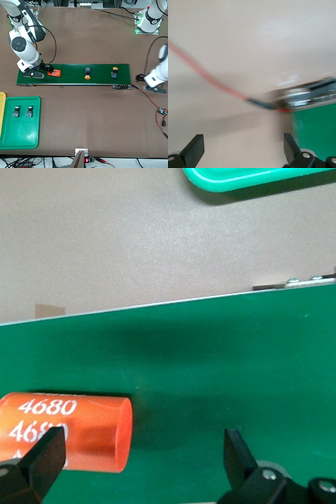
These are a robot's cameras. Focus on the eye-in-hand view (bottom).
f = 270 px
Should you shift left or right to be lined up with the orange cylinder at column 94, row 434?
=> Left.
